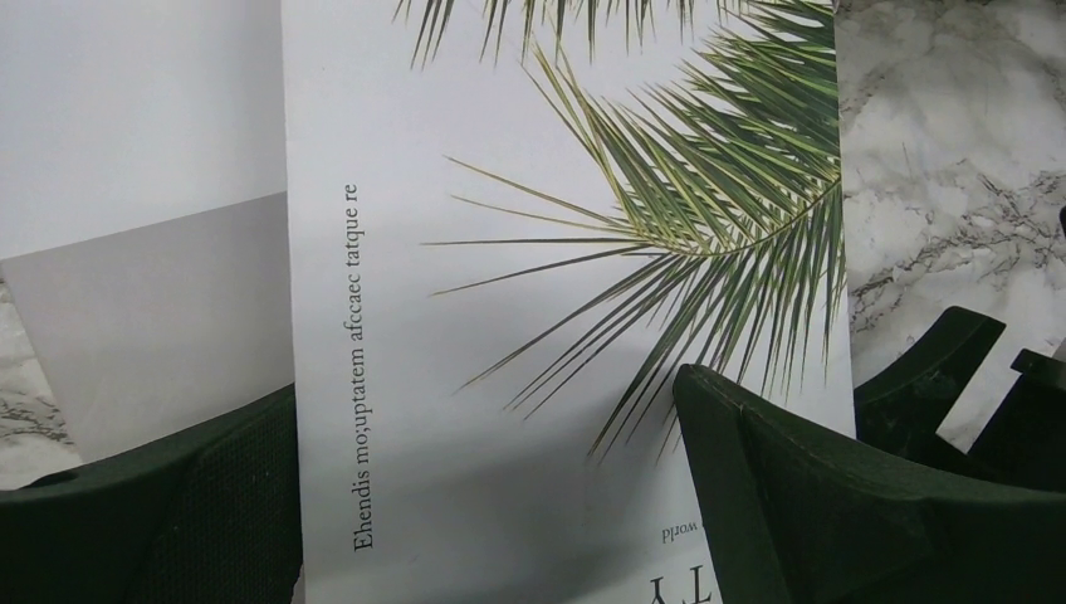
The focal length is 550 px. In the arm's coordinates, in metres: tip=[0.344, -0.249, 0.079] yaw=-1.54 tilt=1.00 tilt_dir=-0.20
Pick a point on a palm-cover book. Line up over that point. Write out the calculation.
Palm-cover book: at (565, 157)
Where the gripper would land: (511, 376)
Error right in the picture ≈ 0.010 m
Error up in the picture ≈ 0.058 m
Picture right, in the arm's axes = (cos(yaw), sin(yaw)) = (cos(-1.54), sin(-1.54)) = (0.031, -1.000)
Picture up, in the arm's axes = (-sin(yaw), cos(yaw)) = (1.000, 0.031)
Move = error right × picture right + error up × picture up = 0.010 × (0.031, -1.000) + 0.058 × (1.000, 0.031) = (0.058, -0.008) m
Target = tip + move = (0.344, -0.249) + (0.058, -0.008) = (0.402, -0.257) m
Length of the move = √(0.058² + (-0.008)²) = 0.059 m
Lined up before the move (within 0.02 m)? 0.059 ≥ 0.02, so no
